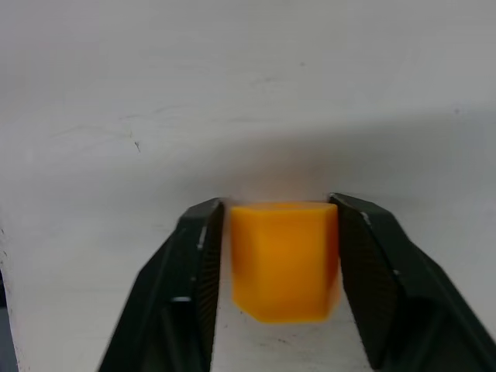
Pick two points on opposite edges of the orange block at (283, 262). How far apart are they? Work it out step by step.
Actual size ≈ 3.2 cm
Opposite edges: (231, 264), (339, 261)
Size in pixels = √((339 − 231)² + (264 − 261)²) = 108 px
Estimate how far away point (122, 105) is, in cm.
9.7
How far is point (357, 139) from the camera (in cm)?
9.6
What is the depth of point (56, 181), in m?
0.097
